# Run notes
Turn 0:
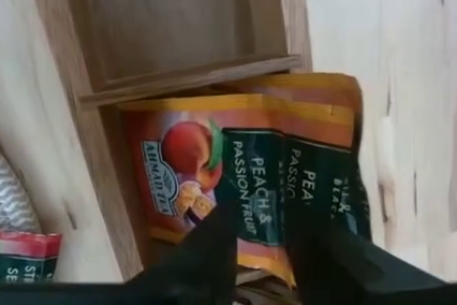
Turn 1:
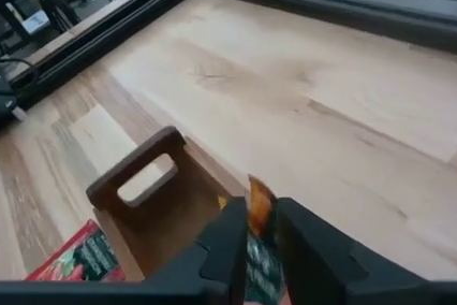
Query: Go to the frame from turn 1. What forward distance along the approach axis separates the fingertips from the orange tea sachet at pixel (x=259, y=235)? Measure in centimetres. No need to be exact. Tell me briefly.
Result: That'd be 3 cm.
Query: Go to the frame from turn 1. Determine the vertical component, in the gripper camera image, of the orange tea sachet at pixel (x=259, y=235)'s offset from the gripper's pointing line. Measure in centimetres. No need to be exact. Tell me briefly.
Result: That's 3 cm down, gripper frame.
